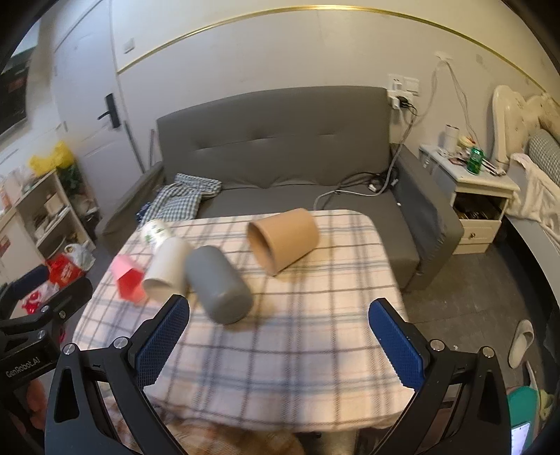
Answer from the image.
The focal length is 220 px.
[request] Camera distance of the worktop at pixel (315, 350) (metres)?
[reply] 0.233 metres
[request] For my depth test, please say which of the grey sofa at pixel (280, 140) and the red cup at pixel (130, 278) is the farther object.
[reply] The grey sofa
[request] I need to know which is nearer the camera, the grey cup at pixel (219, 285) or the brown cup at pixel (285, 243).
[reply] The grey cup
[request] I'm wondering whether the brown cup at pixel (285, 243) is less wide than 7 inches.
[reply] Yep
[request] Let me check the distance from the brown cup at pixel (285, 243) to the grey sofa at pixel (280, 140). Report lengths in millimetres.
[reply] 730 millimetres
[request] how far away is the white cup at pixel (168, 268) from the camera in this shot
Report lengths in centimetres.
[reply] 28.6 centimetres
